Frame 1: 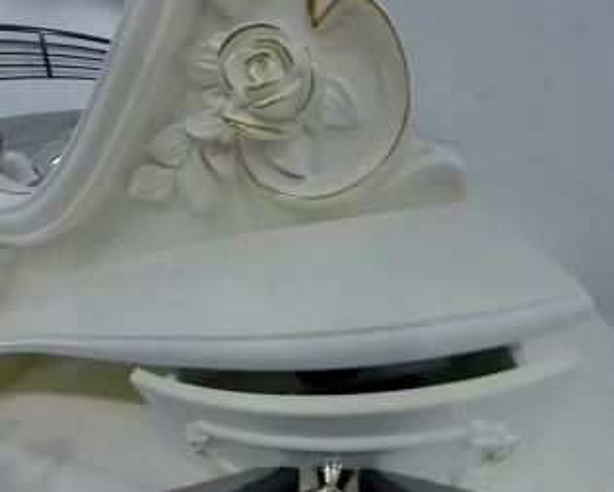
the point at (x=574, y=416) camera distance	0.11 metres.
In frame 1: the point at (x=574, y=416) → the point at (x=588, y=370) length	0.05 metres.
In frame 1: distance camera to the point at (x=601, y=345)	0.15 metres.
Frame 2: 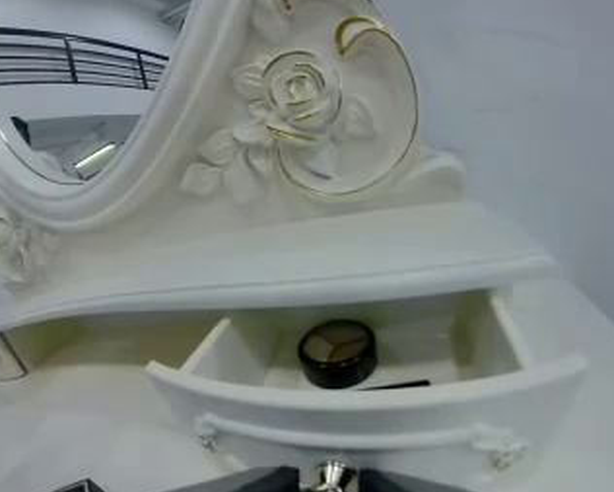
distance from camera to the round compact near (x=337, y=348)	0.16 metres.
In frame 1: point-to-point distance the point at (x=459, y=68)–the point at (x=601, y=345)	0.23 metres.
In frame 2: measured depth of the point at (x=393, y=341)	0.18 metres.
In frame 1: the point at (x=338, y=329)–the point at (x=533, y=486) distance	0.13 metres.
